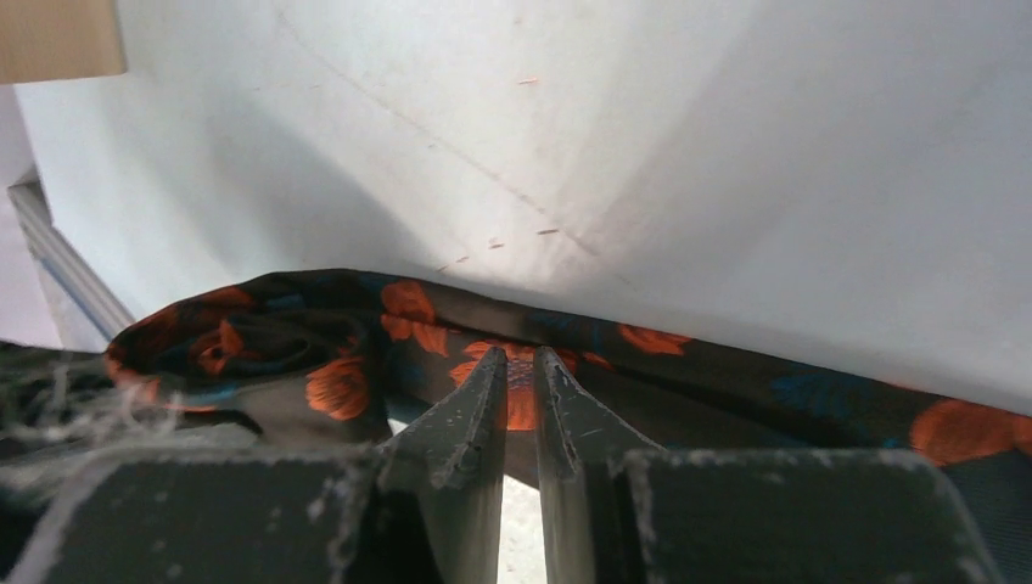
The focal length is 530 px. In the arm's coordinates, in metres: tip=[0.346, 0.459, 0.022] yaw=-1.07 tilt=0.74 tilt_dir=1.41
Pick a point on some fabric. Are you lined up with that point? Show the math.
Fabric: at (291, 349)
Going straight down, the gripper lands at: (523, 351)
Offset right in the picture ≈ -0.075 m
Offset up in the picture ≈ -0.012 m
Picture right, in the arm's axes = (cos(yaw), sin(yaw)) = (cos(-1.07), sin(-1.07)) = (0.480, -0.877)
Picture up, in the arm's axes = (-sin(yaw), cos(yaw)) = (0.877, 0.480)
Move = offset right * picture right + offset up * picture up = -0.075 * (0.480, -0.877) + (-0.012) * (0.877, 0.480) = (-0.047, 0.060) m
New position = tip + move = (0.346, 0.459) + (-0.047, 0.060) = (0.299, 0.519) m
Distance to move = sqrt((-0.047)^2 + 0.060^2) = 0.076 m
Lined up (within 0.02 m)? 0.076 >= 0.02, so no
